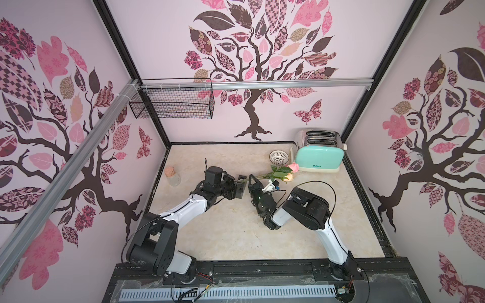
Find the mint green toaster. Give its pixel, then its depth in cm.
(314, 155), 101.6 cm
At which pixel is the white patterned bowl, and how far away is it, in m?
(278, 156), 1.128 m
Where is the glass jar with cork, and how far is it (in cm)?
(174, 179), 98.4 cm
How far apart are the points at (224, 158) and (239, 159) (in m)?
0.097
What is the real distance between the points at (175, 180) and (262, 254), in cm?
58.1
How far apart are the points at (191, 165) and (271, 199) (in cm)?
59.3
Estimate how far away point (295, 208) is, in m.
0.584
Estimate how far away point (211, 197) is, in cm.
66.6
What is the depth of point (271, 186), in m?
0.877
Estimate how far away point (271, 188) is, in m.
0.874
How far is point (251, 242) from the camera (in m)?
0.841
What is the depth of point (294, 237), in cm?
85.1
